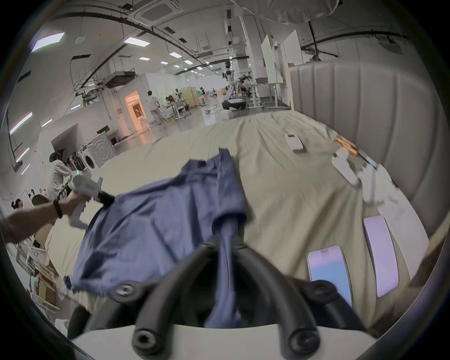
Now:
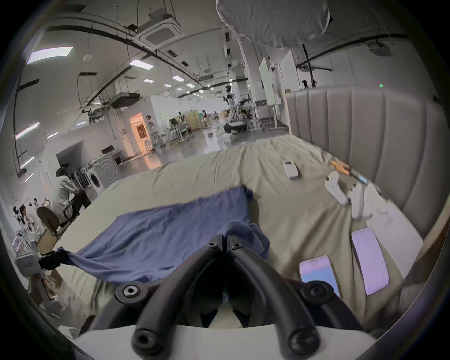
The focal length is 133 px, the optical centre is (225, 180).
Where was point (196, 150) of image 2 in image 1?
[193, 126]
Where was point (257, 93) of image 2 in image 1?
[258, 70]
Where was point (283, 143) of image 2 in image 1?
[285, 118]
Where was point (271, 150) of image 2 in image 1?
[272, 123]
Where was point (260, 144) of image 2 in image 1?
[260, 117]
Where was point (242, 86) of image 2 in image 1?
[243, 64]
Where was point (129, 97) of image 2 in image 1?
[124, 76]
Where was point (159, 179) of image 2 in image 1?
[150, 153]
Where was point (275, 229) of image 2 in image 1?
[279, 206]
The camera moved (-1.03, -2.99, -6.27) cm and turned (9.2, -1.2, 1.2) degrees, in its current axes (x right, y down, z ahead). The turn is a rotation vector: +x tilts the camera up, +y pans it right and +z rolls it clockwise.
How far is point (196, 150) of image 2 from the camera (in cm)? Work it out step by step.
In image 1: (193, 126)
Lens distortion: small
With the camera's turn undone = (193, 126) rotated by (-9.2, 1.2, -1.2) degrees = (197, 150)
Disparity in x = 197 - 196 = 1 px, too small to triangulate
Estimated depth ≈ 351.3 cm
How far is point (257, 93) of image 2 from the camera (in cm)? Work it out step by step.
In image 1: (258, 70)
Lens distortion: too large to triangulate
Estimated depth ≈ 482.5 cm
